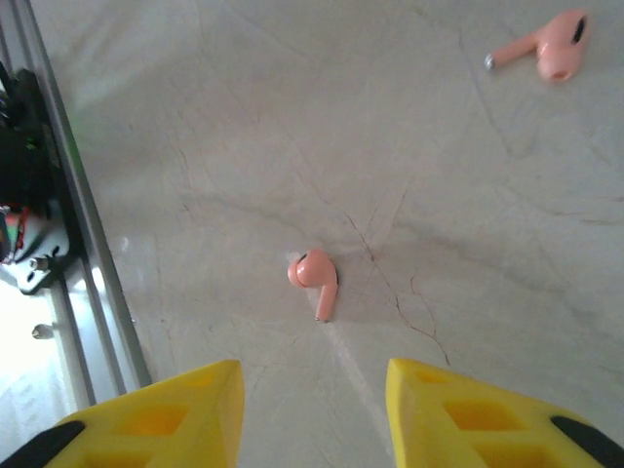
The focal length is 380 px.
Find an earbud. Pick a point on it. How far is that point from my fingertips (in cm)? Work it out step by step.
Where the fingertips would meet: at (313, 379), depth ≈ 9.3 cm
Earbud: at (560, 41), depth ≈ 13.0 cm
Ahead = object depth - fingertip depth = 13.0 - 9.3 = 3.7 cm
Right of the fingertips ≈ 8.5 cm
Down from the fingertips ≈ -10.2 cm
Distance = √(ahead² + right² + down²) = √(3.7² + 8.5² + (-10.2)²) = 13.8 cm
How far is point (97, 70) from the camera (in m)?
0.291
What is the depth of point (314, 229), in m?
0.182
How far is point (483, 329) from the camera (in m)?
0.142
